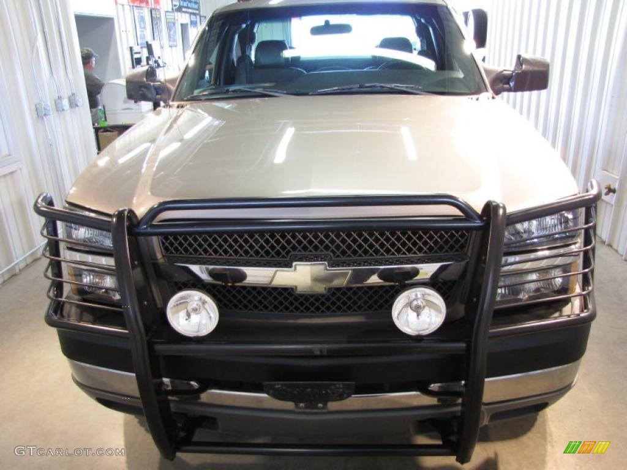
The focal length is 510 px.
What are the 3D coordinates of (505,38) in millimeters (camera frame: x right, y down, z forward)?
(2885, -2949, 7660)

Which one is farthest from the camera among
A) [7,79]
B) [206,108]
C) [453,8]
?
[7,79]

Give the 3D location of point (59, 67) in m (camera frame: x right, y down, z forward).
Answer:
(-2.39, -1.58, 4.80)

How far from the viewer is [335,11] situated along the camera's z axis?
296 cm

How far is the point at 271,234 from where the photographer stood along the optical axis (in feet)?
5.05

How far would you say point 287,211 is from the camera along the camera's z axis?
1521mm

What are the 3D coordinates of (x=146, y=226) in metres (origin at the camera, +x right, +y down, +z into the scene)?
(-0.49, -0.02, 1.48)

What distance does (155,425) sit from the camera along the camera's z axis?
1.55 m

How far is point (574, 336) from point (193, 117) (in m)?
1.77

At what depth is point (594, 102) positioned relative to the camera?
4.51 metres

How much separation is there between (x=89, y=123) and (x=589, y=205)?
5.19 metres

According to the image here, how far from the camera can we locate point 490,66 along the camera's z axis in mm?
3105

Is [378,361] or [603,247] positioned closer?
[378,361]

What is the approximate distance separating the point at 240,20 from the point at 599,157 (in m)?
3.22

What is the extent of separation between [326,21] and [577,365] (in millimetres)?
2233

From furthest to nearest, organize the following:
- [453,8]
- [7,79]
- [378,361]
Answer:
1. [7,79]
2. [453,8]
3. [378,361]

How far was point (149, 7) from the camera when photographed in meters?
9.66

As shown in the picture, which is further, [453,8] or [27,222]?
[27,222]

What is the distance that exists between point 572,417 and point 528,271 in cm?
117

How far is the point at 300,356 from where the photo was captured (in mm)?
1533

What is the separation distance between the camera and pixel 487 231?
1.45m

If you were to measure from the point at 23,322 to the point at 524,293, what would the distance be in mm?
3085
